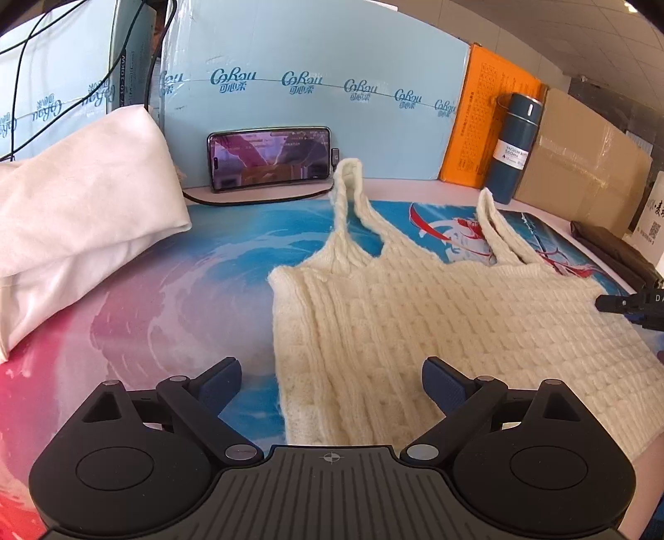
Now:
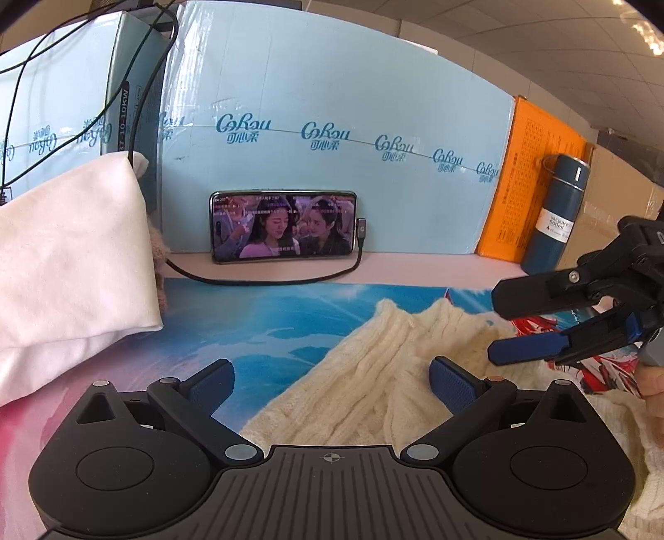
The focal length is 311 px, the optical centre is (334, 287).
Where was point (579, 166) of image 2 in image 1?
[531, 103]
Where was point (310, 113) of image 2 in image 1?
[288, 64]
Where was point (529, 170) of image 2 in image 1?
[485, 107]
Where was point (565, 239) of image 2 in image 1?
[520, 166]
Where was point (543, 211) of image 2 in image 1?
[499, 142]
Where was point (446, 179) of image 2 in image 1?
[407, 114]
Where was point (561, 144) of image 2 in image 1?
[515, 85]
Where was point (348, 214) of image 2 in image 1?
[324, 145]
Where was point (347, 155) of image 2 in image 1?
[320, 97]
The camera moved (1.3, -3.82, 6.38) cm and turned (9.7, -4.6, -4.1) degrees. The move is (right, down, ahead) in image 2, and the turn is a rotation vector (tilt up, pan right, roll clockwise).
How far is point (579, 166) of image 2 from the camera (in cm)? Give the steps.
Same point in image 1: (531, 103)
Lens distortion: too large to triangulate
Estimated depth ≈ 35.6 cm
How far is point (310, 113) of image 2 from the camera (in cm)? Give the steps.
Same point in image 1: (288, 64)
Lens distortion: too large to triangulate
Estimated depth ≈ 28.5 cm
